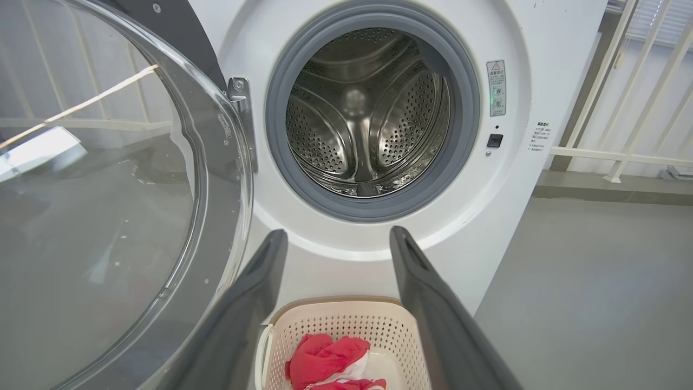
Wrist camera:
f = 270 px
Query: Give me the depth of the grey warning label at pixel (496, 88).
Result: Approx. 0.380 metres.
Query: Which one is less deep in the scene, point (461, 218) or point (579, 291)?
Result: Point (461, 218).
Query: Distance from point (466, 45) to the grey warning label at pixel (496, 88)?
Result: Approx. 0.078 metres.
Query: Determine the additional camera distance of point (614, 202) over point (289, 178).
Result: Approx. 0.800 metres.
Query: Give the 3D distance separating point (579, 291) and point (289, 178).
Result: Approx. 0.874 metres.
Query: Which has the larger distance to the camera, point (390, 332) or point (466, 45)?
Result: Point (390, 332).
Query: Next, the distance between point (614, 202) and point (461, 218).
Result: Approx. 1.313 metres.
